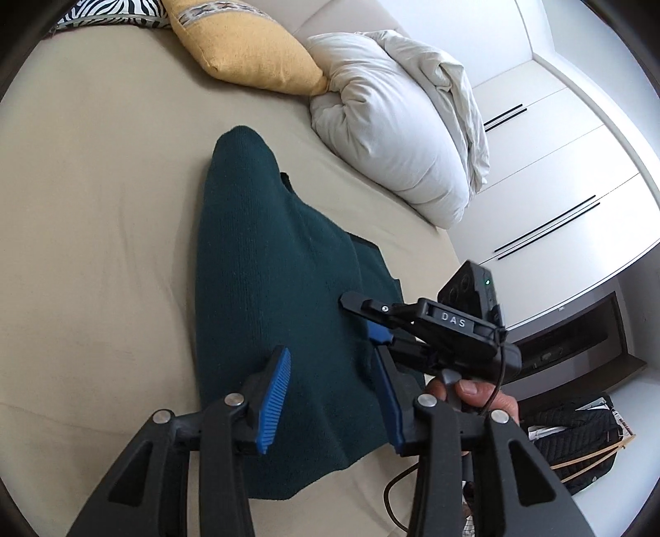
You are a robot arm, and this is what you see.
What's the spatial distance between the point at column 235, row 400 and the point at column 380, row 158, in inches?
About 19.8 inches, straight-line.
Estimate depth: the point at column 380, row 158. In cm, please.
It's about 45.6 centimeters away.
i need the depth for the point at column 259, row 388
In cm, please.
Somewhere near 8.0 centimeters.
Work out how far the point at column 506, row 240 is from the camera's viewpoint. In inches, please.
54.7 inches.
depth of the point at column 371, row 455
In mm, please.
The camera is 211 millimeters from the point at column 371, row 455.
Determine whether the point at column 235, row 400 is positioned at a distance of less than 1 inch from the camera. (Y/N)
N
